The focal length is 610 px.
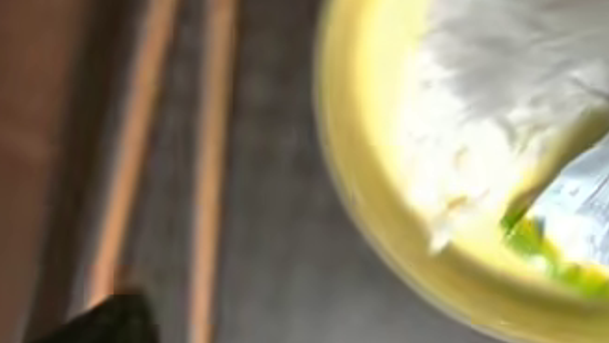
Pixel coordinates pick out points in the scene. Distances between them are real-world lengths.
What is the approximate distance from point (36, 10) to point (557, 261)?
24.4 centimetres

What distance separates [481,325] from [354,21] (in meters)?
0.11

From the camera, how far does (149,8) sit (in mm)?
262

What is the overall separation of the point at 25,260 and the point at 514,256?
0.680ft

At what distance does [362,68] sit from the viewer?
214mm

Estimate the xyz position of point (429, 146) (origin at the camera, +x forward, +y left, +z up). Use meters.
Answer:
(0.202, -0.043, 0.009)

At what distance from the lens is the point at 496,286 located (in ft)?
0.66

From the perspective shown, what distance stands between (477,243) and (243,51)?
0.12 m

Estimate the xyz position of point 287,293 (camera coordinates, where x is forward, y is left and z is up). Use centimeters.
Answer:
(24.2, 0.5, -4.7)

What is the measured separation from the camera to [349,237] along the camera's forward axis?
9.16 inches

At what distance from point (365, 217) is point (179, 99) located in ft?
0.32

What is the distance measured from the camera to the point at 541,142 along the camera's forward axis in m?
0.19

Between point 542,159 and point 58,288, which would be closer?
point 542,159

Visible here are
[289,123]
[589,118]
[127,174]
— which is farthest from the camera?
[127,174]

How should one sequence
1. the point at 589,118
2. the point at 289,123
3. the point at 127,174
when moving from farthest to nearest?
the point at 127,174 → the point at 289,123 → the point at 589,118

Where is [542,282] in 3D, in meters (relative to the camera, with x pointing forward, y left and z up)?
(0.198, -0.081, -0.038)

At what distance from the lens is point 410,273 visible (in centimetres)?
20.9

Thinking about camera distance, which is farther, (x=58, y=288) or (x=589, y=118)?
(x=58, y=288)

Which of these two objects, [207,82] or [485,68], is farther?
[207,82]

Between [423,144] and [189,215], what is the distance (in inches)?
4.10

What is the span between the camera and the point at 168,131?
0.26 m

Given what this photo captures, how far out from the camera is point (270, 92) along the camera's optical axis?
0.24m

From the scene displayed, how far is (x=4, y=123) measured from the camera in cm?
29.0
